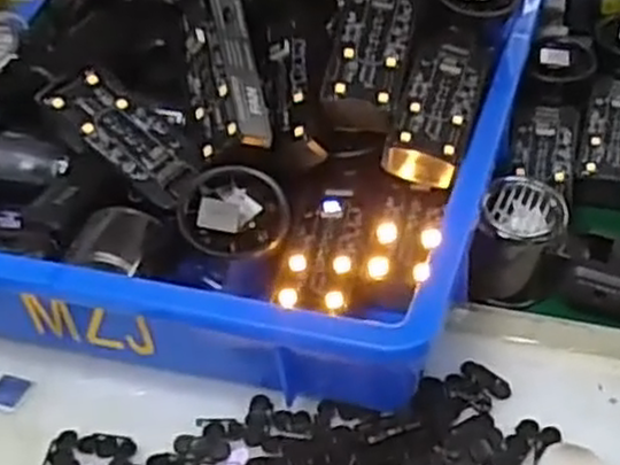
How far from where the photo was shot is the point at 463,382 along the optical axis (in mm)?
419

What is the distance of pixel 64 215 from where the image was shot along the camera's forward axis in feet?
1.586

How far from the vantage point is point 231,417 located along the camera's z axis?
0.426 metres

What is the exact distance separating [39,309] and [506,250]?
0.251 m

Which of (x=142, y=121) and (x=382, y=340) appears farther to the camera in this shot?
(x=142, y=121)

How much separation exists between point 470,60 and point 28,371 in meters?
0.306

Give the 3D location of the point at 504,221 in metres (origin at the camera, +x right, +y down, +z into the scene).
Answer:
(0.108, -0.006, 0.458)

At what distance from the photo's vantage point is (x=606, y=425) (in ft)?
1.273

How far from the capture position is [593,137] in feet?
1.767

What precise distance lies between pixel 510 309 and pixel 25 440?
262mm

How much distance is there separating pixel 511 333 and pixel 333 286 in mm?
101

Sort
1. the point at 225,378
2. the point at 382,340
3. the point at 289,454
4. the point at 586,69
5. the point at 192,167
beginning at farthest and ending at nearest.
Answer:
the point at 586,69
the point at 192,167
the point at 225,378
the point at 289,454
the point at 382,340

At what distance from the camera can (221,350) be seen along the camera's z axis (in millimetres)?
455

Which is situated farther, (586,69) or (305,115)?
(586,69)

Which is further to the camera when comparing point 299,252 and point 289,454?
point 299,252

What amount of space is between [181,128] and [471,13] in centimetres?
18.7

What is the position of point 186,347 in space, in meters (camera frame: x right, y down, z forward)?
(-0.065, 0.062, 0.458)

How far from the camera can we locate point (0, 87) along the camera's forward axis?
1.875 ft

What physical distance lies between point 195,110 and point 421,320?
199 millimetres

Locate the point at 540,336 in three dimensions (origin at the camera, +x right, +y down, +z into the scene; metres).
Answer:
(0.125, 0.057, 0.446)

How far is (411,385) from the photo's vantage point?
1.367 ft

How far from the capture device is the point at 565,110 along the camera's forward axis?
55.4 centimetres

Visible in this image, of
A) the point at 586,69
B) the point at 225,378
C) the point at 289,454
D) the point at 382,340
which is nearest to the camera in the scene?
the point at 382,340
